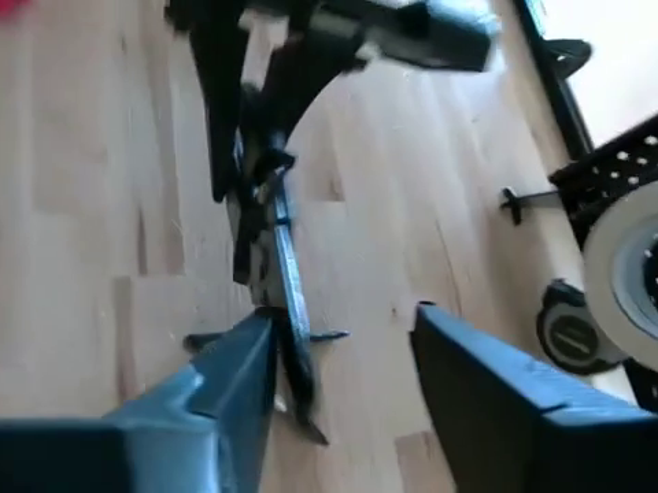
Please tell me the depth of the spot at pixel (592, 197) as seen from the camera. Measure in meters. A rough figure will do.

It's about 0.44 meters away.

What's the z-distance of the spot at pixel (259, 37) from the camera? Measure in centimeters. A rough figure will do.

Close to 38 centimeters.

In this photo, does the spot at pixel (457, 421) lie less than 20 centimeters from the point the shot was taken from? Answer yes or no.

Yes.

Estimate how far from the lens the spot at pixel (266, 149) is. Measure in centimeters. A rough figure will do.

Approximately 18 centimeters.

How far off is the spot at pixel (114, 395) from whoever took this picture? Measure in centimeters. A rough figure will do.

Roughly 24 centimeters.

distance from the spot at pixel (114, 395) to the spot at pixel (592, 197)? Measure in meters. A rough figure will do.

It's about 0.44 meters.

